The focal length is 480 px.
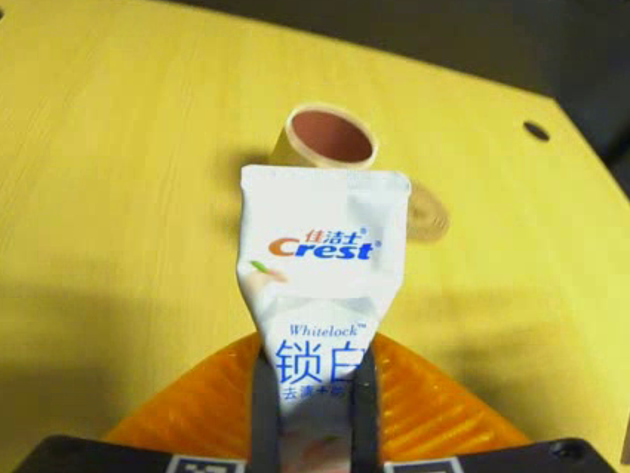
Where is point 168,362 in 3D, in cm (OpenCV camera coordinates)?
(-9.3, 9.7, 29.1)

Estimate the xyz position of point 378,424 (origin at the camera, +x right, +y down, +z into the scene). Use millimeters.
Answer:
(14, 51, 103)

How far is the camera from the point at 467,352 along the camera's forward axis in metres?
0.389

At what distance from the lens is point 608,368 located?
431 mm

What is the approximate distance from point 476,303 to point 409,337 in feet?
0.300

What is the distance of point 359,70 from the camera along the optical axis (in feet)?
2.025

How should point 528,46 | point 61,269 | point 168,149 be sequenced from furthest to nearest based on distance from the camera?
point 528,46 > point 168,149 > point 61,269

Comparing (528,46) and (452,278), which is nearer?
(452,278)

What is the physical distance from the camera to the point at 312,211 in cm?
13.0

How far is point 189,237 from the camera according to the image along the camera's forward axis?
36.3 centimetres

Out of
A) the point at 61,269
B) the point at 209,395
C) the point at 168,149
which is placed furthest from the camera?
the point at 168,149

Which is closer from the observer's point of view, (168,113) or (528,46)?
(168,113)

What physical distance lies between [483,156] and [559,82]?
32.3 cm

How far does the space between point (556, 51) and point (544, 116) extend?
5.50 inches

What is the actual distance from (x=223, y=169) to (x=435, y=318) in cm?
24.1

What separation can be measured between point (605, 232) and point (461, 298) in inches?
13.01

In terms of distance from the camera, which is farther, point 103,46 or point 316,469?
point 103,46

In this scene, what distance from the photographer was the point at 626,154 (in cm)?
87.2

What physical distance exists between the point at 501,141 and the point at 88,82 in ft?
1.816

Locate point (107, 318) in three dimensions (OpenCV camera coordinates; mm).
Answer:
(-137, 68, 295)

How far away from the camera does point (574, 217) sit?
1.917 ft

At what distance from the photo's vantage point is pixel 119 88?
1.412 feet

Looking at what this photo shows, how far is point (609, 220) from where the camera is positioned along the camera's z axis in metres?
0.617
